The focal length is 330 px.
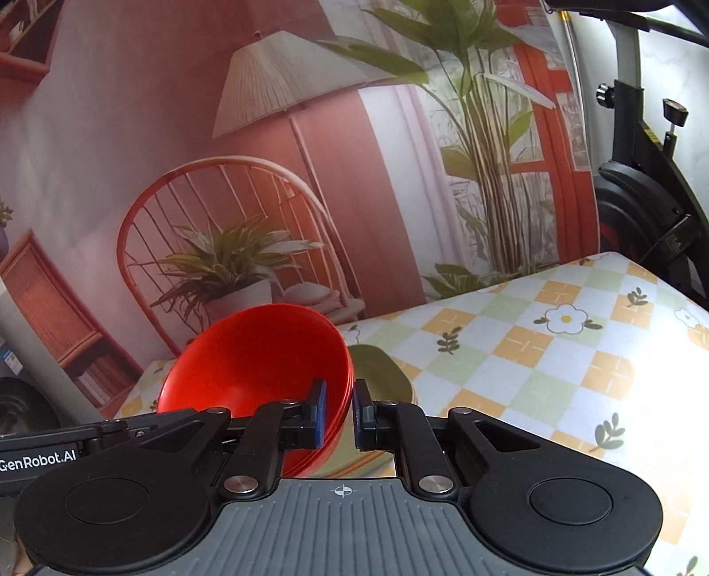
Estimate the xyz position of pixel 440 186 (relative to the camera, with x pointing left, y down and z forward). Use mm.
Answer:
(-168, -206, 509)

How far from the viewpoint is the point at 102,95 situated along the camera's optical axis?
13.97 inches

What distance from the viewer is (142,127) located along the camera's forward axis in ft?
1.321

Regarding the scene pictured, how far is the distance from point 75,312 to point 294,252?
0.527 m

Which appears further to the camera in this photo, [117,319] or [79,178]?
[117,319]

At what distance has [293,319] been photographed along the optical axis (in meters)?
0.184

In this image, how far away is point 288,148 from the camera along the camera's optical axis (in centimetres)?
46.1

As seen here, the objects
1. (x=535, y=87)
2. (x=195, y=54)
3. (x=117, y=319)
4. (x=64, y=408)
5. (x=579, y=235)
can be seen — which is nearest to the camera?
(x=195, y=54)

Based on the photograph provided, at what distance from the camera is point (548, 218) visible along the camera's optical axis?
0.513 metres

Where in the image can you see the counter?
(656, 399)

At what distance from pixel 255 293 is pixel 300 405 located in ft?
1.749

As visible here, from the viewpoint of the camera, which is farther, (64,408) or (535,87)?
(64,408)

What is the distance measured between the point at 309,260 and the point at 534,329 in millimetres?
388

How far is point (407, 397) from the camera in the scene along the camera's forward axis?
0.296 m

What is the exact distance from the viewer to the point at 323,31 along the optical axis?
359mm

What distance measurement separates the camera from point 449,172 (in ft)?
1.627

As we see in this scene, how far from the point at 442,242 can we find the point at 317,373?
0.455m

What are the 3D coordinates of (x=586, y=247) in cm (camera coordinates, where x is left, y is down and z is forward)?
(-49.7, -12.6, 52.5)
